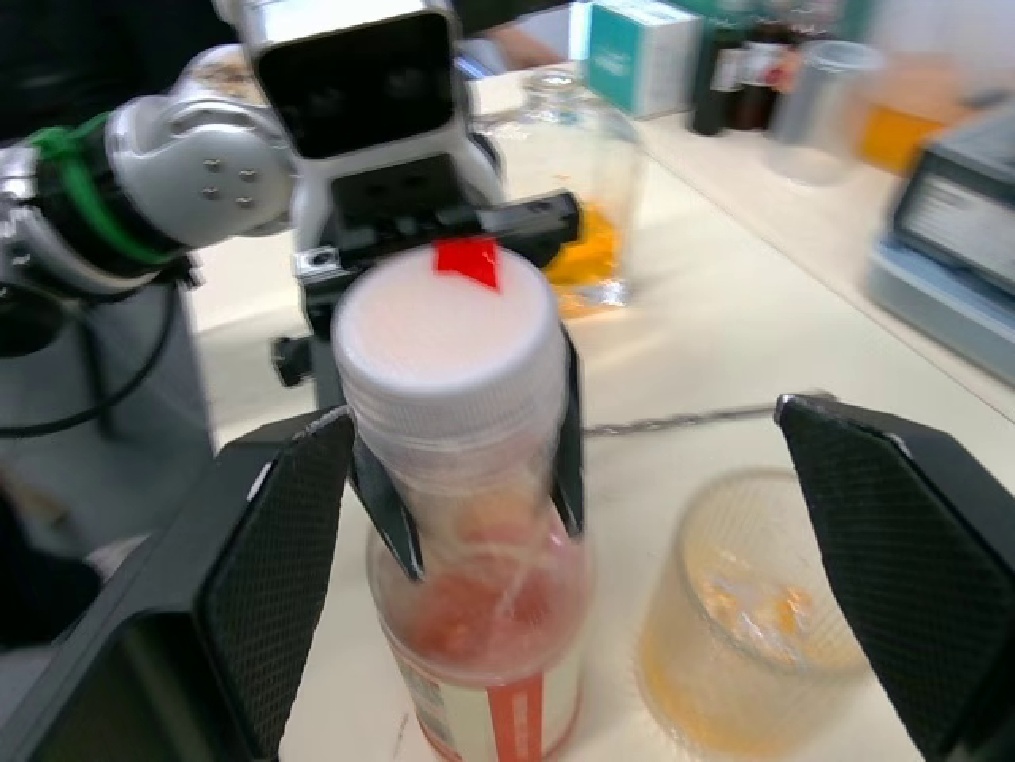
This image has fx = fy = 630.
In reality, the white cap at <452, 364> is 3.7 centimetres wide.
